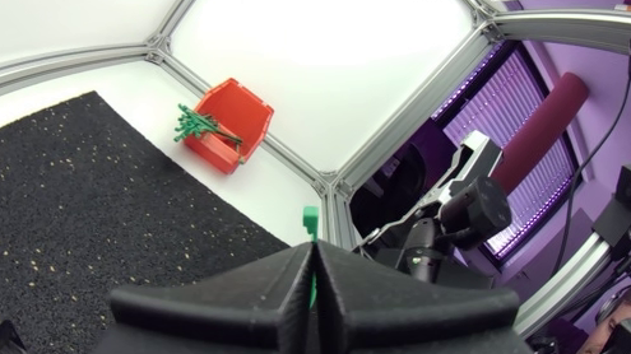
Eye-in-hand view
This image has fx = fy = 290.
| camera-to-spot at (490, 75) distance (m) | 2.17 |
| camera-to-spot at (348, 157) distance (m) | 0.89 |
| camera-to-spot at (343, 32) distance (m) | 0.73 |
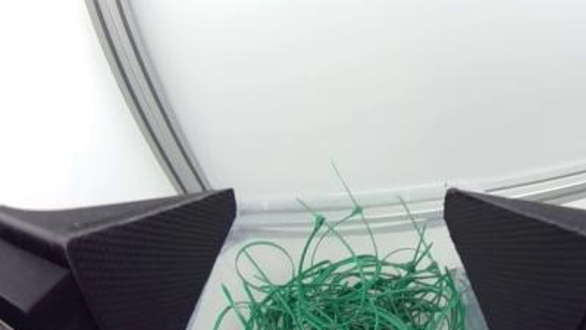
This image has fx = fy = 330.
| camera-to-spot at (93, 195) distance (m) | 0.34 |
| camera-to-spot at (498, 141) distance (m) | 0.39 |
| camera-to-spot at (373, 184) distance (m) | 0.48 |
